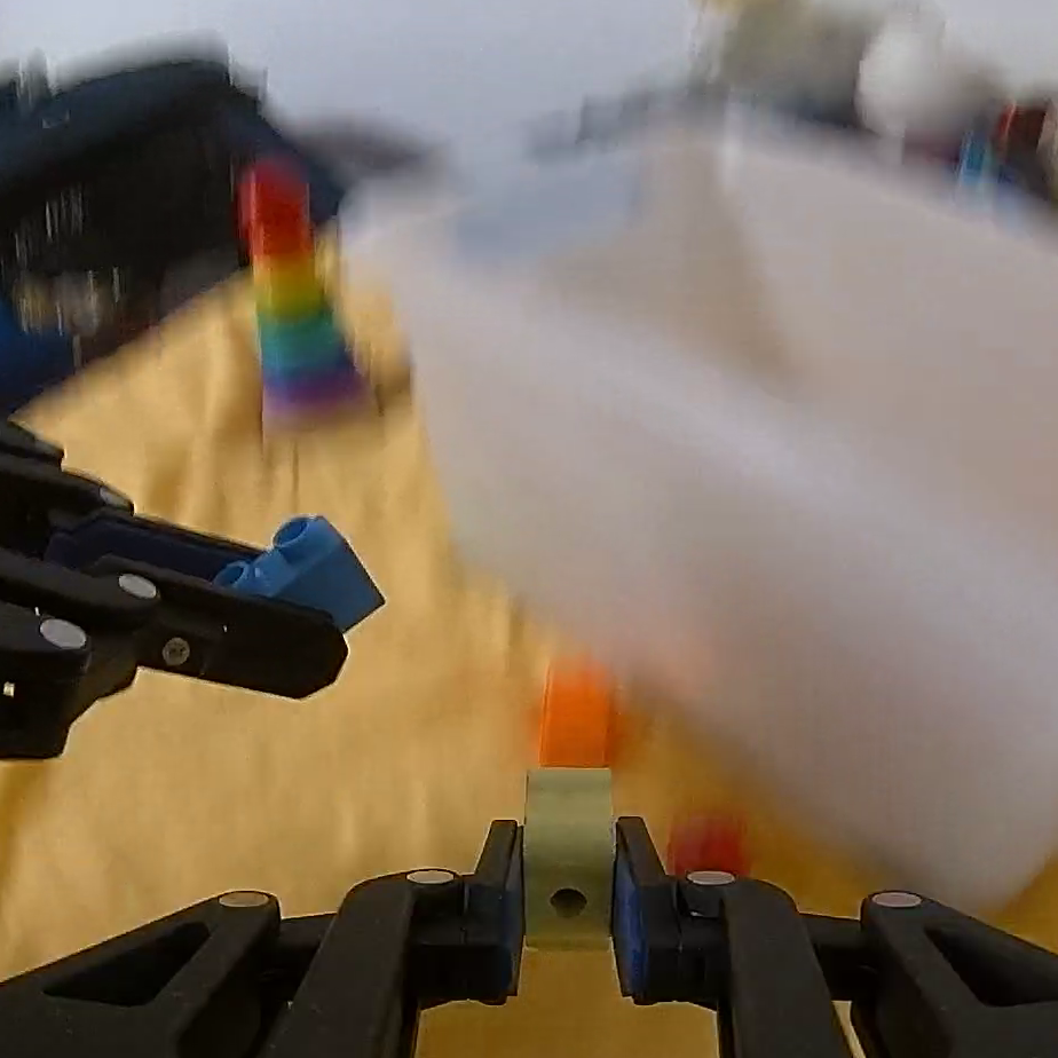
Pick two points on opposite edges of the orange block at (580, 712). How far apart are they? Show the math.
Physical size ≈ 2.3 cm
Edges: (539, 711), (616, 714)
Apparent size = sqrt((616 - 539)^2 + (714 - 711)^2) = 77 px
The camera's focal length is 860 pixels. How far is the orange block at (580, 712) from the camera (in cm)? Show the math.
Distance = focal length * physical size / apparent size = 860 * 2.3 / 77 = 25.7 cm
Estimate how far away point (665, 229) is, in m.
0.310
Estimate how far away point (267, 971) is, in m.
0.081
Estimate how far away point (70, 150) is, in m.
0.461
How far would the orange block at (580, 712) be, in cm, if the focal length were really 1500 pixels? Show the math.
Distance = focal length * physical size / apparent size = 1500 * 2.3 / 77 = 44.8 cm
